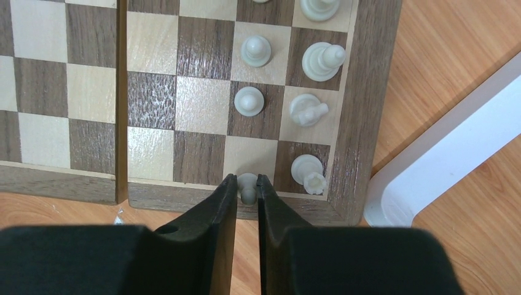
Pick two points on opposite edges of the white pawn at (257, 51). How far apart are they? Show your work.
True size ≈ 1.5 cm
Edge pixels: (241, 51), (271, 51)
Size in the image = 271 - 241 = 30 px
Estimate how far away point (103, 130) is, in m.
0.152
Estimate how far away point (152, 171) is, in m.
0.156
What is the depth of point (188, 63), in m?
0.144
